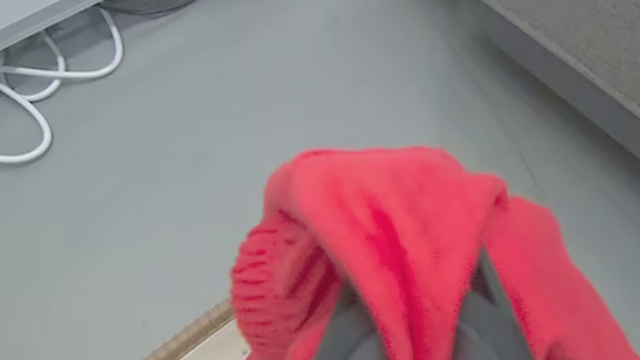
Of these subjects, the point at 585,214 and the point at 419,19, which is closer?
the point at 585,214

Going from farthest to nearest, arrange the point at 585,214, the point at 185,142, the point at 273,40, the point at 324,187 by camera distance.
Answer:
the point at 273,40, the point at 185,142, the point at 585,214, the point at 324,187

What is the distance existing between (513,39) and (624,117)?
5.11 inches

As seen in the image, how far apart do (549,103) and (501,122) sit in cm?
5.9

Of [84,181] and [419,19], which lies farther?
[419,19]

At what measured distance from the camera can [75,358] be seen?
501 mm

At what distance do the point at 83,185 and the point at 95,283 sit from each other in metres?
0.108

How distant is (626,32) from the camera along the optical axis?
1.211ft

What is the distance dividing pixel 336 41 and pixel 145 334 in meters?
0.364

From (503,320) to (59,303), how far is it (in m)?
0.524

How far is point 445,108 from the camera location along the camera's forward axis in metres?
0.591

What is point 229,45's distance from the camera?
2.231 feet

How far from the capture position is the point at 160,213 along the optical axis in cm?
56.7

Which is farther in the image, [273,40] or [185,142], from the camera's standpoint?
[273,40]

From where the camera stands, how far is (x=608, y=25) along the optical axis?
38.1 cm

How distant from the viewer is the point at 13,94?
663 mm

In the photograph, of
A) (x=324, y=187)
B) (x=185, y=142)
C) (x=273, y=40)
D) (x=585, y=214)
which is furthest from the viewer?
(x=273, y=40)

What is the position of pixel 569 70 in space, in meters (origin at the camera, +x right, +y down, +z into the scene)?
(0.210, -0.093, 0.454)

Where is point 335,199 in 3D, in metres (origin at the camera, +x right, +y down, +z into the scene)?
(0.003, 0.003, 0.089)

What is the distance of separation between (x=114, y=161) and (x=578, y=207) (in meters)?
0.452

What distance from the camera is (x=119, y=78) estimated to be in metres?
0.670

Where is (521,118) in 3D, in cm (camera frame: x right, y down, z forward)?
(20.8, -6.4, 56.7)

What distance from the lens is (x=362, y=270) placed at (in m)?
0.077
